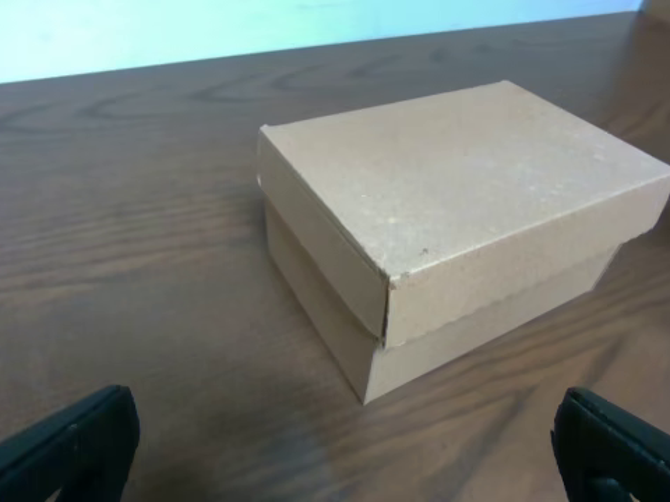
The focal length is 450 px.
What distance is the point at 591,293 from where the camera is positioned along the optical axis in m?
0.316

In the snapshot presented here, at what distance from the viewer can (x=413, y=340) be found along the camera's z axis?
221 mm

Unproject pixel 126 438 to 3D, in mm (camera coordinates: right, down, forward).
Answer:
(-43, 39, 93)

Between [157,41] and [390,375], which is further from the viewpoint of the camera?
[157,41]

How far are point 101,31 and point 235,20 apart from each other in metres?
0.155

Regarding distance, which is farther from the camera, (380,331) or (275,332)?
(275,332)

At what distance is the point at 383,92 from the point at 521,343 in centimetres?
35.7

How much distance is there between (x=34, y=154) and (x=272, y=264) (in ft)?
0.838

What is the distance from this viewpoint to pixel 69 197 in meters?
0.361

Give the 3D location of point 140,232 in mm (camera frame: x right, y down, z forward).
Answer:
(-143, -14, 336)

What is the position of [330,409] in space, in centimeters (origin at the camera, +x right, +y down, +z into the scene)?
(-0.3, 8.5, 24.2)

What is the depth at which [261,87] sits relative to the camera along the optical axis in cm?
52.7

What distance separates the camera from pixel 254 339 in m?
0.272

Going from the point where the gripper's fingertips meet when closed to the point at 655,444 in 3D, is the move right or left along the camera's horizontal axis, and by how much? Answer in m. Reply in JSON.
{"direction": "right", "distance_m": 0.048}

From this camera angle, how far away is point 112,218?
34.5 centimetres

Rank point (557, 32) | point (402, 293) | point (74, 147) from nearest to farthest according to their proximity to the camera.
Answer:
point (402, 293) → point (74, 147) → point (557, 32)

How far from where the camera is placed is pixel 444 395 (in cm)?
25.2

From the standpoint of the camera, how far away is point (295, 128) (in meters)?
0.255

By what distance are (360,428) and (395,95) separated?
16.12 inches

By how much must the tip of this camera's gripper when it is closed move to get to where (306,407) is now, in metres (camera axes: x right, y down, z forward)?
(-0.016, 0.050, 0.147)

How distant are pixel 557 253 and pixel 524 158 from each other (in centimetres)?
5.6

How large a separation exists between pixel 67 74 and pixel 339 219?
0.489 metres

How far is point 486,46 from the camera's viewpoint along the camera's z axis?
0.674m

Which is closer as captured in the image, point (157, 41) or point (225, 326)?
point (225, 326)

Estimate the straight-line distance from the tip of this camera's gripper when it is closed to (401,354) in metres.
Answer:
0.135

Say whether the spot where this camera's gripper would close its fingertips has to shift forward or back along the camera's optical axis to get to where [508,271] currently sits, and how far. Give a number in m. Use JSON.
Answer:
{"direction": "forward", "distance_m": 0.113}

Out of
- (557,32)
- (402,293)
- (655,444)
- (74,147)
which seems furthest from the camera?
(557,32)
